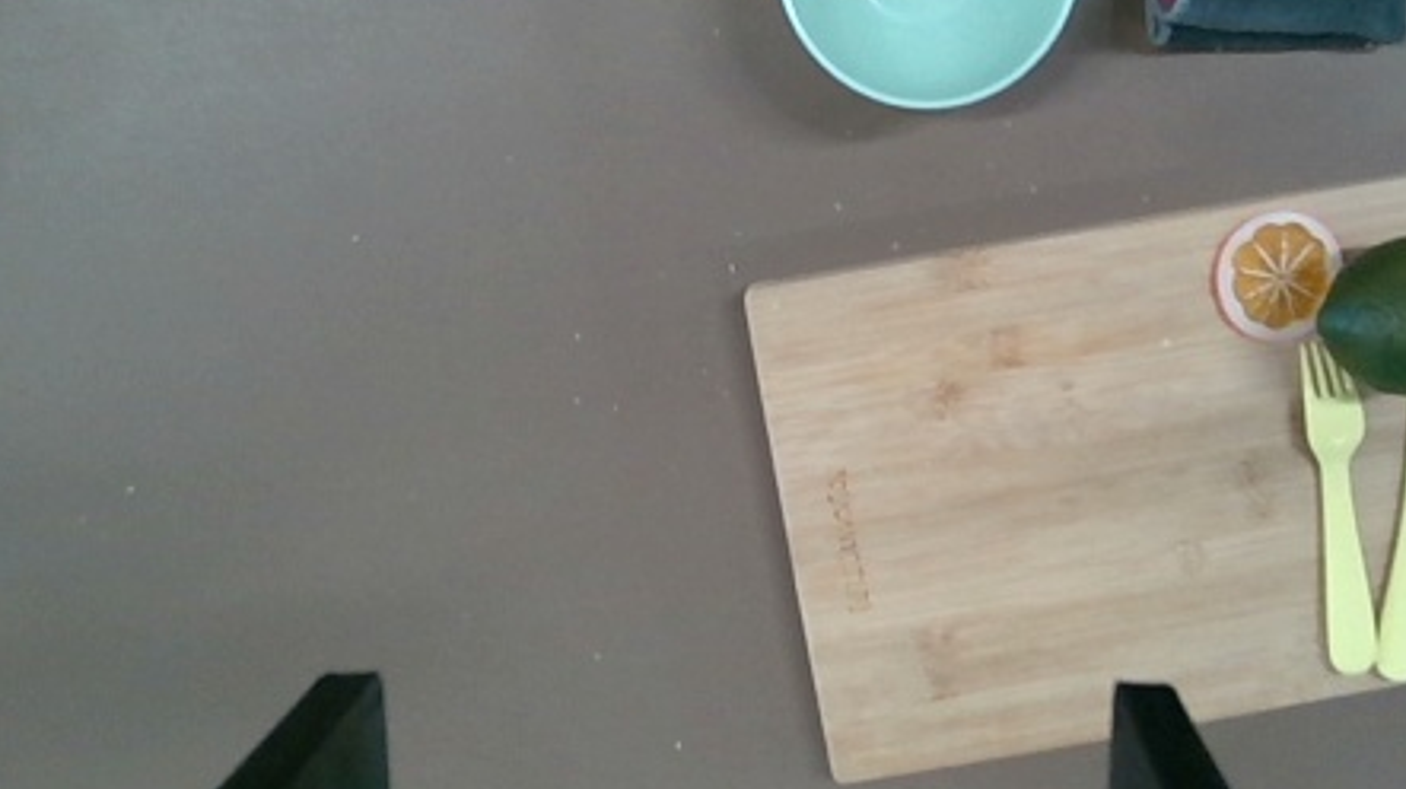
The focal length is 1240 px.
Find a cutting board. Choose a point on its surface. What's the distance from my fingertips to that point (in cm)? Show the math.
Where the fingertips would meet: at (760, 711), depth ≈ 16.4 cm
Cutting board: at (1048, 472), depth ≈ 55.3 cm
Forward = object depth - fingertip depth = 55.3 - 16.4 = 38.9 cm
Right of the fingertips ≈ 10.4 cm
Down from the fingertips ≈ 3.4 cm
Distance = √(forward² + right² + down²) = √(38.9² + 10.4² + 3.4²) = 40.4 cm
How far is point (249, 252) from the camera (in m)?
0.544
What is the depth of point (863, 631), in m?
0.562
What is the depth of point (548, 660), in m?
0.574
